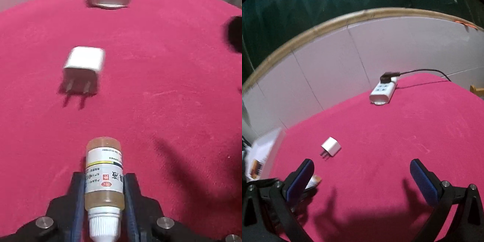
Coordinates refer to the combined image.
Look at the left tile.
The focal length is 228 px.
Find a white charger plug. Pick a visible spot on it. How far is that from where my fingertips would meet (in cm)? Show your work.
Where the fingertips would meet: at (101, 186), depth ≈ 13.1 cm
White charger plug: at (84, 66), depth ≈ 15.6 cm
Forward = object depth − fingertip depth = 15.6 − 13.1 = 2.5 cm
Right of the fingertips ≈ -1.2 cm
Down from the fingertips ≈ -7.7 cm
Total distance = √(forward² + right² + down²) = √(2.5² + (-1.2)² + (-7.7)²) = 8.2 cm
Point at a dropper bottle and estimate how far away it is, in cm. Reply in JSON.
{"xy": [104, 181], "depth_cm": 10.8}
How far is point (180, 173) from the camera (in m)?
0.134
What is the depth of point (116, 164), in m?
0.116
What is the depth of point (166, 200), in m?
0.122
